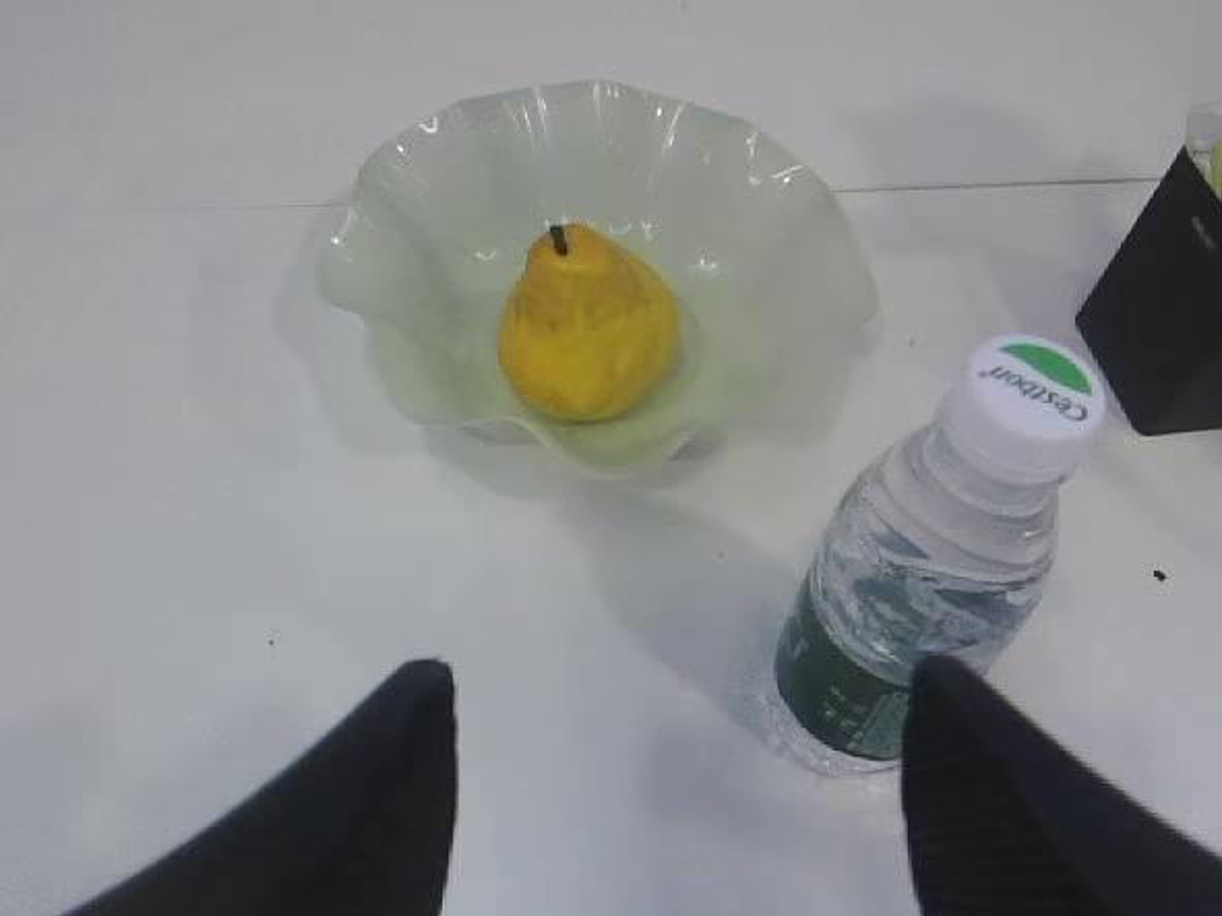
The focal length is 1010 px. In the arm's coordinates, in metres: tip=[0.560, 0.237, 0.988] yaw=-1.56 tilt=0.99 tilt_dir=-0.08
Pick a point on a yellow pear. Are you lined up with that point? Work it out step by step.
Yellow pear: at (590, 331)
Where the gripper would land if lowered vertically: below the picture
Offset right in the picture ≈ -0.009 m
Offset up in the picture ≈ 0.217 m
Picture right, in the arm's axes = (cos(yaw), sin(yaw)) = (cos(-1.56), sin(-1.56)) = (0.011, -1.000)
Picture up, in the arm's axes = (-sin(yaw), cos(yaw)) = (1.000, 0.011)
Move = offset right · picture right + offset up · picture up = -0.009 · (0.011, -1.000) + 0.217 · (1.000, 0.011) = (0.217, 0.011) m
Goal = tip + move = (0.560, 0.237) + (0.217, 0.011) = (0.777, 0.248) m
Distance to move = √(0.217² + 0.011²) = 0.217 m
Lined up (within 0.02 m)? 0.217 ≥ 0.02, so no
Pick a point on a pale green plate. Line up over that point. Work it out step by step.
Pale green plate: at (751, 238)
Where the gripper would land if lowered vertically: below the picture
Offset right in the picture ≈ 0.063 m
Offset up in the picture ≈ 0.309 m
Picture right, in the arm's axes = (cos(yaw), sin(yaw)) = (cos(-1.56), sin(-1.56)) = (0.011, -1.000)
Picture up, in the arm's axes = (-sin(yaw), cos(yaw)) = (1.000, 0.011)
Move = offset right · picture right + offset up · picture up = 0.063 · (0.011, -1.000) + 0.309 · (1.000, 0.011) = (0.310, -0.060) m
Goal = tip + move = (0.560, 0.237) + (0.310, -0.060) = (0.870, 0.177) m
Distance to move = √(0.310² + (-0.060)²) = 0.316 m
Already lined up (within 0.02 m)? 0.316 ≥ 0.02, so no
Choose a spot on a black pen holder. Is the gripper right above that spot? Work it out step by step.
Black pen holder: at (1206, 340)
Where the gripper would land if lowered vertically: below the picture
Offset right in the picture ≈ 0.236 m
Offset up in the picture ≈ 0.235 m
Picture right, in the arm's axes = (cos(yaw), sin(yaw)) = (cos(-1.56), sin(-1.56)) = (0.011, -1.000)
Picture up, in the arm's axes = (-sin(yaw), cos(yaw)) = (1.000, 0.011)
Move = offset right · picture right + offset up · picture up = 0.236 · (0.011, -1.000) + 0.235 · (1.000, 0.011) = (0.238, -0.233) m
Goal = tip + move = (0.560, 0.237) + (0.238, -0.233) = (0.798, 0.004) m
Distance to move = √(0.238² + (-0.233)²) = 0.333 m
Lined up (within 0.02 m)? 0.333 ≥ 0.02, so no
